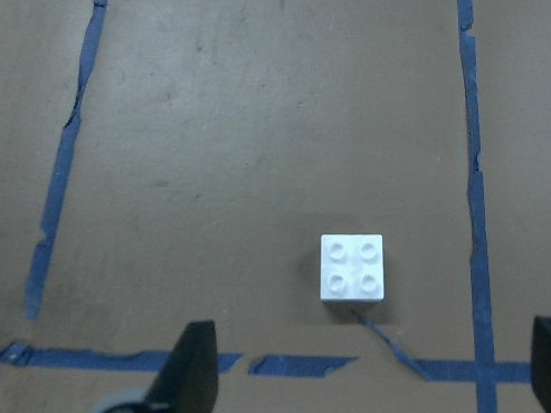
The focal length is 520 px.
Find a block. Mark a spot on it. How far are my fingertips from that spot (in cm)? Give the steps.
Where the fingertips would meet: pixel (371, 332), depth ≈ 16.0 cm
Block: pixel (351, 257), depth ≈ 26.4 cm
Forward = object depth - fingertip depth = 26.4 - 16.0 = 10.4 cm
Right of the fingertips ≈ -0.2 cm
Down from the fingertips ≈ -0.1 cm
Distance = sqrt(forward^2 + right^2 + down^2) = sqrt(10.4^2 + (-0.2)^2 + (-0.1)^2) = 10.4 cm
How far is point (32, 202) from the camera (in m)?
0.296
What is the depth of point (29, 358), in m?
0.267
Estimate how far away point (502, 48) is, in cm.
32.8
